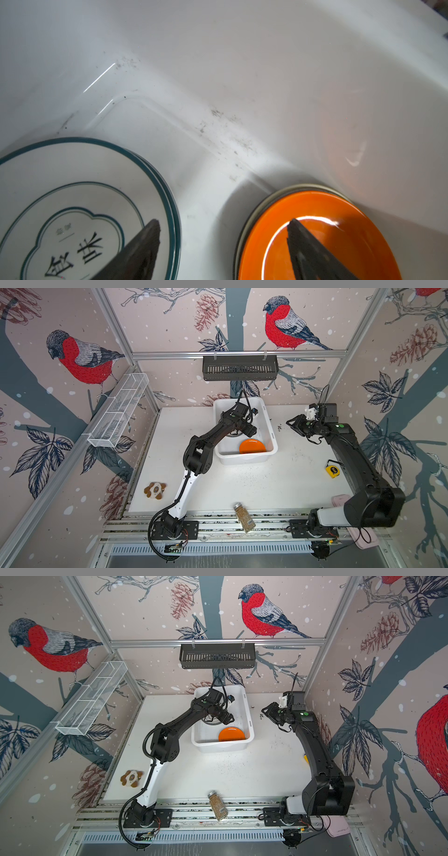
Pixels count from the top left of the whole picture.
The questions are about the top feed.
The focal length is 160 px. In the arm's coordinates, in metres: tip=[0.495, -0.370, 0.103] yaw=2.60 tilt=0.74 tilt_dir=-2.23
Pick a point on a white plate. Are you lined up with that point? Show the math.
White plate: pixel (72, 193)
Spot straight below the gripper: (213, 207)
Offset right in the picture ≈ -0.131 m
Offset up in the picture ≈ 0.017 m
Picture right, in the arm's axes = (cos(yaw), sin(yaw)) = (cos(2.60), sin(2.60)) = (-0.857, 0.516)
Picture up, in the arm's axes = (-sin(yaw), cos(yaw)) = (-0.516, -0.857)
Move = offset right * picture right + offset up * picture up = -0.131 * (-0.857, 0.516) + 0.017 * (-0.516, -0.857) = (0.103, -0.082) m
Target = tip + move = (0.495, -0.370) + (0.103, -0.082) = (0.598, -0.452) m
Distance to move = sqrt(0.103^2 + (-0.082)^2) = 0.132 m
Lined up (within 0.02 m)? 0.132 >= 0.02, so no
